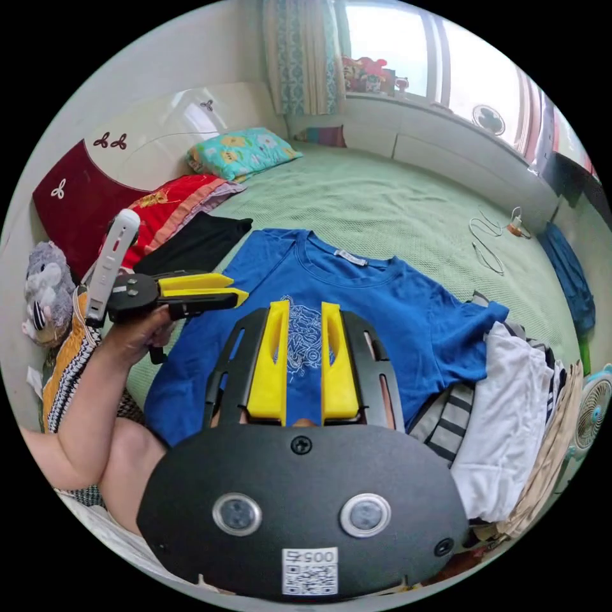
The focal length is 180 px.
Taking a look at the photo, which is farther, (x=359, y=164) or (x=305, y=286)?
(x=359, y=164)

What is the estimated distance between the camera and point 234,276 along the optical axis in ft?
1.000

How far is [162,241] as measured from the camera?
1.328 feet

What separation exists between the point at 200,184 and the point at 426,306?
2.472ft

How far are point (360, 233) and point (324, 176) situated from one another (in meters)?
0.410

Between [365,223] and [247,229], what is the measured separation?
0.290 m

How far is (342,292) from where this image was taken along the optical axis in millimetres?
286

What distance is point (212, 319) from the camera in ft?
0.889

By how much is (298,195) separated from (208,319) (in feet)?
1.501

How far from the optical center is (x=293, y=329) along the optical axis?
0.261 m

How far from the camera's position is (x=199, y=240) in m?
0.376

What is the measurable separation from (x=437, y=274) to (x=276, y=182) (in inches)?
24.51

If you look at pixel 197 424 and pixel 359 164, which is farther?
pixel 359 164

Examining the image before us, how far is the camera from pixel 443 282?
290mm

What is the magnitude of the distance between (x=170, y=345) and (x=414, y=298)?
440 mm

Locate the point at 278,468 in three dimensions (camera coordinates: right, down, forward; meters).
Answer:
(-0.008, 0.045, 0.038)

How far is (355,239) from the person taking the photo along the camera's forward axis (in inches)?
14.07

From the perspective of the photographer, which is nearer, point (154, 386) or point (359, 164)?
point (154, 386)

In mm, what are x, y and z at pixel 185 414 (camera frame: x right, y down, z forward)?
(-191, 161, 211)

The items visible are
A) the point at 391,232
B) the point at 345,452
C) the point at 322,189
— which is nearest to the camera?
the point at 345,452

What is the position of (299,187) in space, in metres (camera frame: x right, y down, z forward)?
(-0.027, -0.424, 0.533)

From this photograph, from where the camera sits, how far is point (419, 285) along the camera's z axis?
28.2cm

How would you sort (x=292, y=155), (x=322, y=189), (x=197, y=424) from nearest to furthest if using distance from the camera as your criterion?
(x=197, y=424) < (x=322, y=189) < (x=292, y=155)
